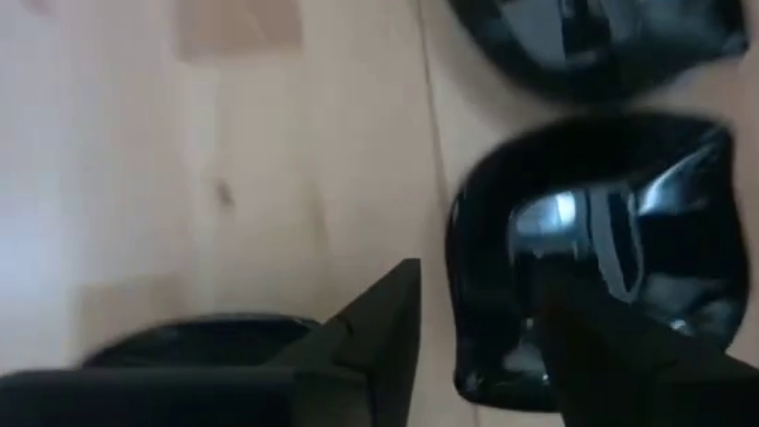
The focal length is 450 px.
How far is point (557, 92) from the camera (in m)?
0.138
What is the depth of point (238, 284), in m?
0.160
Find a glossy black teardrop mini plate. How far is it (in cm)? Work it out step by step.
Pixel: (603, 191)
Edge pixels: (449, 270), (745, 251)
Apparent span = √((745 − 449)² + (270 − 251)²) = 297 px
True span ≈ 8.8 cm
Distance = focal length × true span ÷ apparent span = 450 × 8.8 ÷ 297 = 13.3 cm
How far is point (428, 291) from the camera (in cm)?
15.8
